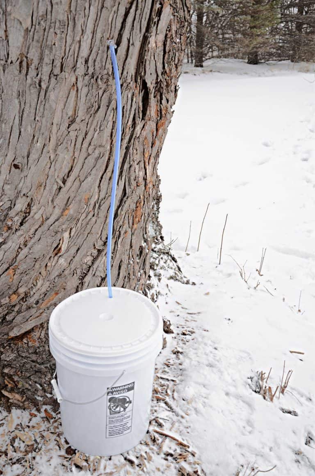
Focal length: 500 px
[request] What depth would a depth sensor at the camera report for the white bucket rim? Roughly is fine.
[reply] It's about 4 ft away.
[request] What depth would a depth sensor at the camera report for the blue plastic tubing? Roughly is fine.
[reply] It's about 5 ft away.
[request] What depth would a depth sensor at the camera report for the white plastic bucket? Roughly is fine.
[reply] It's about 4 ft away.
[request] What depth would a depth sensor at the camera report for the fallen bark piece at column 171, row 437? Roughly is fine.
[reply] It's about 5 ft away.
